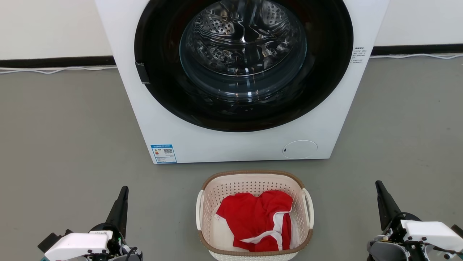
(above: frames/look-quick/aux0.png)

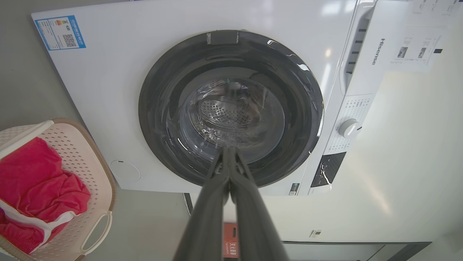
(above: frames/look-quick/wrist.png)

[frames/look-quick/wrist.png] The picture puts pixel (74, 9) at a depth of 0.425 m.
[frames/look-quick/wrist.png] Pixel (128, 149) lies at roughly 0.646 m from the camera.
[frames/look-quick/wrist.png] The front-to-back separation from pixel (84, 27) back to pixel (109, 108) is 0.117 m.
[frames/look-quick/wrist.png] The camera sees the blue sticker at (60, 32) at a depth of 0.455 m.
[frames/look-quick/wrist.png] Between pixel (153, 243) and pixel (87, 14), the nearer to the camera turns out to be pixel (87, 14).
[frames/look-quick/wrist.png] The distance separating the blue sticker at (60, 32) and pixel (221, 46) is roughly 0.449 m.
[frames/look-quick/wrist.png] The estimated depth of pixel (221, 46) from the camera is 0.422 m.
